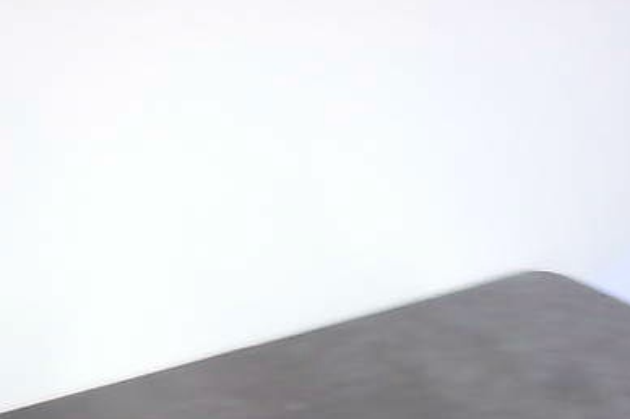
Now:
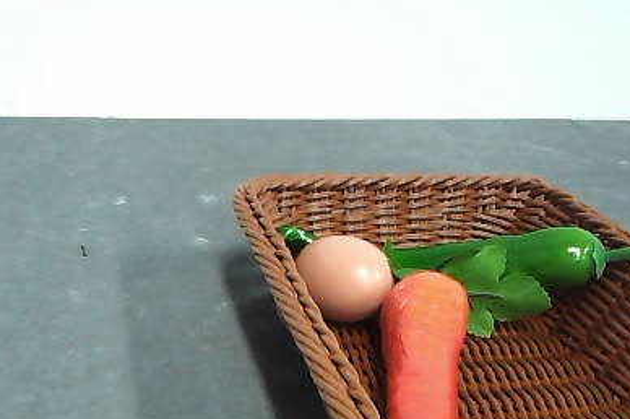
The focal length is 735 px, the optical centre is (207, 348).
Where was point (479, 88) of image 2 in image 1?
[169, 344]
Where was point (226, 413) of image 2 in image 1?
out of view
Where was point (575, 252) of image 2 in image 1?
out of view
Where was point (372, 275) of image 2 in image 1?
out of view
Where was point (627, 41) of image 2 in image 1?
[281, 281]
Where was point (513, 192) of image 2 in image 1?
out of view
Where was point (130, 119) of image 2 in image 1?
out of view
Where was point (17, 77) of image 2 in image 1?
out of view
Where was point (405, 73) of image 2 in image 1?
[100, 350]
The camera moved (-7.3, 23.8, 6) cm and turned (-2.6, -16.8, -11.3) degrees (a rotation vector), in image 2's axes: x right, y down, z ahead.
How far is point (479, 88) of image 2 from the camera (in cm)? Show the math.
In image 1: (169, 344)
Lens distortion: small
Corrected for the turn = (169, 344) rotated by (2.6, 16.8, 11.3) degrees = (392, 324)
Disparity in y = 324 - 88 = 236 px
Pixels from centre = 324 - 348 = -24 px
Depth = (focal length * move down - pixels from centre * move ahead) / disparity = (735 * 23.8 - (-24) * 6) / 236 = (17493 - (-144)) / 236 = 17637 / 236 = 74.7 cm
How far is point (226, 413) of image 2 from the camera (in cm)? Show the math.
In image 1: out of view, so can't triangulate
Depth by eye: about 33.4 cm
